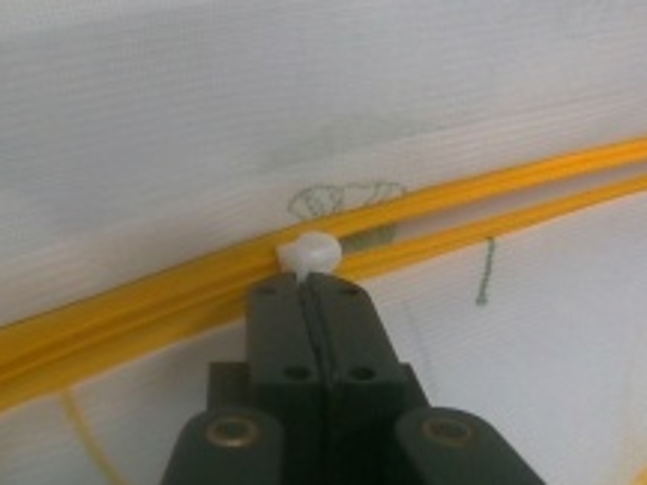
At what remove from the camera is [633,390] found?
0.204 meters

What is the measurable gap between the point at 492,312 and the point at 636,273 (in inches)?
2.23

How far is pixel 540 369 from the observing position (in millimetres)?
182

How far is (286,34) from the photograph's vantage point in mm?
105

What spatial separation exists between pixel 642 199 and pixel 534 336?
5.8 centimetres

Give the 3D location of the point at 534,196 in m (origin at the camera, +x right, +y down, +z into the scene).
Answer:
(0.054, -0.012, 0.177)

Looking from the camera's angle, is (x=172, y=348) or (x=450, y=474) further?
(x=172, y=348)

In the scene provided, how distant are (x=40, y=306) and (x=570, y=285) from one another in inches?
5.70

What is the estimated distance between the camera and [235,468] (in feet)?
0.206

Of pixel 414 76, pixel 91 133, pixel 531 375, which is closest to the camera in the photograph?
pixel 91 133

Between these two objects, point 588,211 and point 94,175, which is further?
point 588,211

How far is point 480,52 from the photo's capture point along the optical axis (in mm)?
146

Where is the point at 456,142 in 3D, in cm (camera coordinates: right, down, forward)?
(2.9, -2.2, 15.1)

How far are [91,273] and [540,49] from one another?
4.69 inches

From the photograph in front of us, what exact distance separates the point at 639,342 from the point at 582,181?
5.4 cm

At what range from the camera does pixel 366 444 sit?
0.077m

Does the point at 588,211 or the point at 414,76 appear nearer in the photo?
the point at 414,76

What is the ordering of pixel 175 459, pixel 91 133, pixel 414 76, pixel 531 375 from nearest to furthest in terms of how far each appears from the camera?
pixel 175 459 → pixel 91 133 → pixel 414 76 → pixel 531 375

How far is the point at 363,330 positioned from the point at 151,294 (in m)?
0.034

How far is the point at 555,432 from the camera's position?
0.621 feet

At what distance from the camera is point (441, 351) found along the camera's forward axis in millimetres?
165

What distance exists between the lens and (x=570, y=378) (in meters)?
0.188

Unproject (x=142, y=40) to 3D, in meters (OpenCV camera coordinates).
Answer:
(-0.025, -0.028, 0.089)
